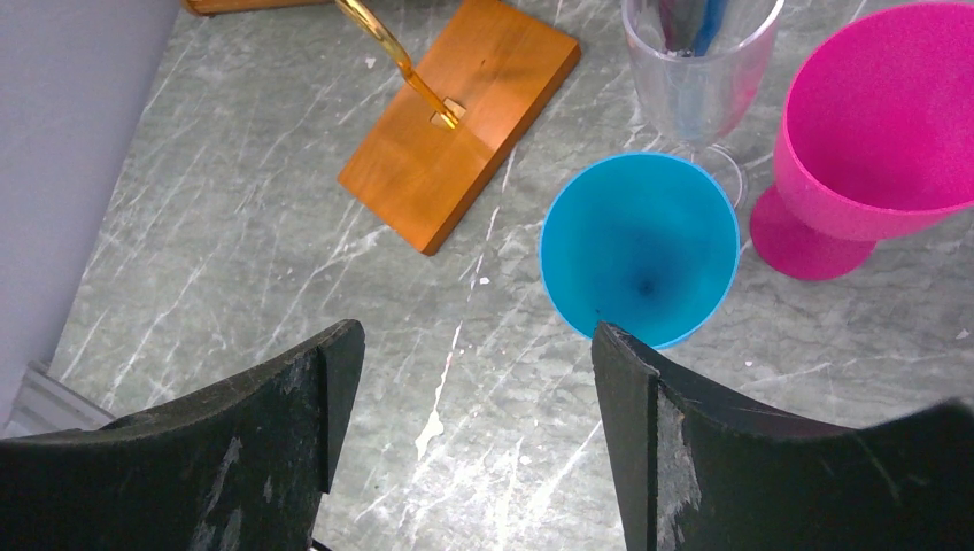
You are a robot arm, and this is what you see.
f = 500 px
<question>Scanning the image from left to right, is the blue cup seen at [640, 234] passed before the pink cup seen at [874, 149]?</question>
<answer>Yes.</answer>
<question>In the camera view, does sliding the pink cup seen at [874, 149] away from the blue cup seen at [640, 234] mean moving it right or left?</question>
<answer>Right.</answer>
